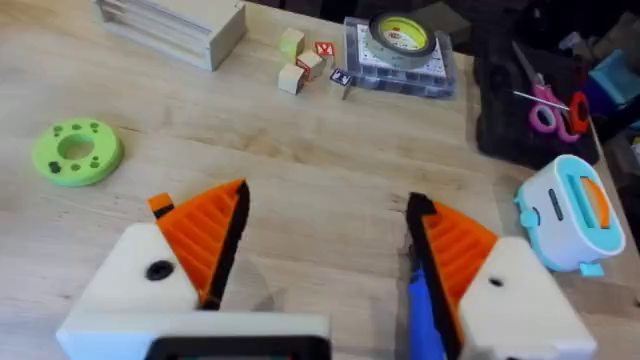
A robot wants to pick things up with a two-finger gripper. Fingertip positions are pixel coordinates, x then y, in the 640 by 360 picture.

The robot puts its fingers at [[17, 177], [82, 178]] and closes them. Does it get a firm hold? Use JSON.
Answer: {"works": false, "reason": "finger_hits_object"}

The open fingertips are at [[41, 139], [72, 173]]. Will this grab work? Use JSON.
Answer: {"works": false, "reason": "finger_hits_object"}

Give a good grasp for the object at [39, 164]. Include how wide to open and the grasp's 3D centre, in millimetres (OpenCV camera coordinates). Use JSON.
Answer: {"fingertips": [[31, 177], [85, 153]], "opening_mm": 59, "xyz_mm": [-309, -11, 426]}

